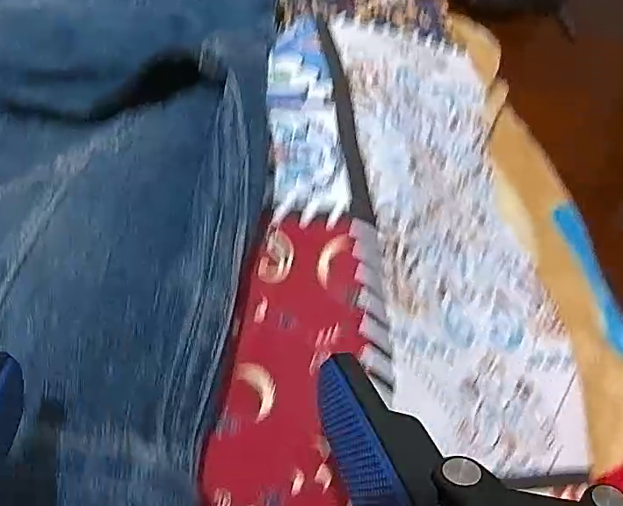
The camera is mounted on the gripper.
Input: Estimate depth: the spot at (x=242, y=266). Roughly is fine.
Output: About 16 centimetres.
Input: Depth reading at the cover at (x=297, y=352)? Roughly is fine.
Output: About 16 centimetres.
Input: Between the spot at (x=288, y=499) and the spot at (x=357, y=417), what's the distance? Roughly is fine.
Output: About 5 centimetres.
